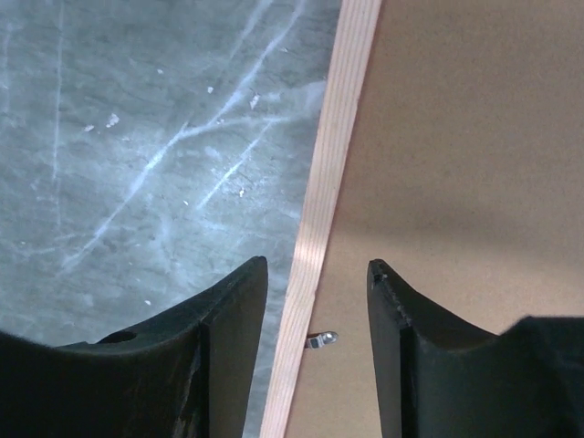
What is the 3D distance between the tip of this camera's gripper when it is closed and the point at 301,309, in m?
0.066

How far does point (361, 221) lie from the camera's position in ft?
0.621

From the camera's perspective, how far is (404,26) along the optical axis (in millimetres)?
157

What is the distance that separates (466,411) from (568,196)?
171 millimetres

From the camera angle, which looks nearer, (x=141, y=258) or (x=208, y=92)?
(x=208, y=92)

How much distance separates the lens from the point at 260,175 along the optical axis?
19.6cm

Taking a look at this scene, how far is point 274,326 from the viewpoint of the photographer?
230 millimetres

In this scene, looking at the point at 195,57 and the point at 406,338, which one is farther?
the point at 195,57

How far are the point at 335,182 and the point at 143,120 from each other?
9.4 centimetres

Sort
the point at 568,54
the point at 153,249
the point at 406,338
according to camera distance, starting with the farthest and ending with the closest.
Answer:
the point at 153,249
the point at 568,54
the point at 406,338

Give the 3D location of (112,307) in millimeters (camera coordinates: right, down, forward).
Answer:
(-102, 51, 238)

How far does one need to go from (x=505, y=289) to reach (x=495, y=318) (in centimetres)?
1.8

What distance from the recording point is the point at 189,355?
0.071m

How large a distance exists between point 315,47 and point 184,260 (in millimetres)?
128

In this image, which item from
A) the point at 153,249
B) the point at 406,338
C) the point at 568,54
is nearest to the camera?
the point at 406,338

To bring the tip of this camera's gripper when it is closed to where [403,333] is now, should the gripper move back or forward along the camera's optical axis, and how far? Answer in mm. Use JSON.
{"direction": "back", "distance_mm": 74}

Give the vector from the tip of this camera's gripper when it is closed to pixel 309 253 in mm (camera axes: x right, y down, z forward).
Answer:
(0, -1, 47)

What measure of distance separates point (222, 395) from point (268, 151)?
12.3cm

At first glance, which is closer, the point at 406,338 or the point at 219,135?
the point at 406,338

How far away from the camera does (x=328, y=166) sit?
17.8cm

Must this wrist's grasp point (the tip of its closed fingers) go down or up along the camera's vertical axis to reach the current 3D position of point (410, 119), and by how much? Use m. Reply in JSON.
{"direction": "up", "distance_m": 0.062}

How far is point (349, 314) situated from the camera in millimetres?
210

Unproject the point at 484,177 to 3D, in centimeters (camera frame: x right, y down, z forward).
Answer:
(9.0, -1.9, 17.6)

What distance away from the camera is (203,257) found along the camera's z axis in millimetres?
218

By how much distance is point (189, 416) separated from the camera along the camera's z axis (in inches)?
2.80

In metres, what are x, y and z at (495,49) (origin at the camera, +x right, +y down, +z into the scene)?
(0.085, -0.071, 0.156)

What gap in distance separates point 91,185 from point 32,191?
0.104 ft
